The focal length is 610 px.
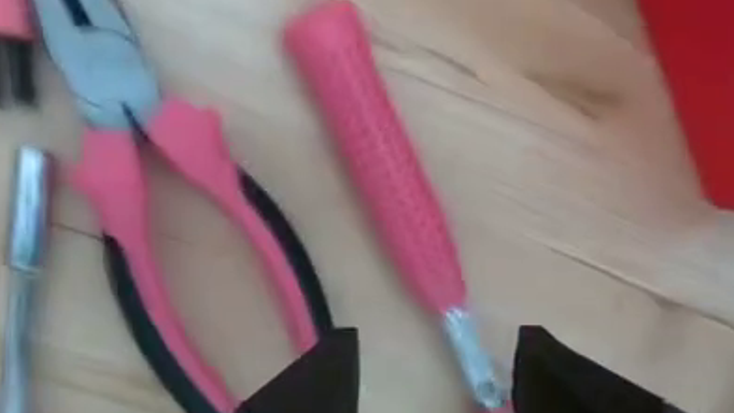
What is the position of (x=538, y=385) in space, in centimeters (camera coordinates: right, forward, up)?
(2.5, 8.6, -2.6)

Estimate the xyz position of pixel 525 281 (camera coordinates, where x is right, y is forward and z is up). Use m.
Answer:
(0.059, 0.223, -0.028)

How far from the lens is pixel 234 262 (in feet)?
0.62

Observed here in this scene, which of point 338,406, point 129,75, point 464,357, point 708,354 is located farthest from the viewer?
point 708,354

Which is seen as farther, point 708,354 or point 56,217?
point 708,354

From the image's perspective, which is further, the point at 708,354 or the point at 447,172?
the point at 708,354

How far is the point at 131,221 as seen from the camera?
16.6cm

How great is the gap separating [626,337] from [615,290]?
0.069 feet

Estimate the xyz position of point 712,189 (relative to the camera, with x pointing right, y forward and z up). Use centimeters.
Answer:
(14.2, 24.6, 0.7)

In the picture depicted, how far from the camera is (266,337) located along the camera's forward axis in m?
0.19

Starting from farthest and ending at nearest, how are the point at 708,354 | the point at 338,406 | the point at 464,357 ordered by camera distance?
1. the point at 708,354
2. the point at 464,357
3. the point at 338,406

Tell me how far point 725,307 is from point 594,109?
11.0 cm

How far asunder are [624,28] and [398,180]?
11.3 cm

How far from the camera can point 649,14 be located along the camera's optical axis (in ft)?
0.76

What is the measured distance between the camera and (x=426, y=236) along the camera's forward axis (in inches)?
7.75

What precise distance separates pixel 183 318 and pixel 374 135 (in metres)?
0.08

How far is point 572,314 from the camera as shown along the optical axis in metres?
0.23

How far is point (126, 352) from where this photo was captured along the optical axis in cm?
18.0

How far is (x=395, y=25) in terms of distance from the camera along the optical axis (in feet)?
0.66

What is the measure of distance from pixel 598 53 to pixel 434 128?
7.4 cm

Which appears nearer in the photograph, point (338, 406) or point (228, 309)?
point (338, 406)

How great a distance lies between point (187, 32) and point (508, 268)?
134mm

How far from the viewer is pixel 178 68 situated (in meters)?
0.18
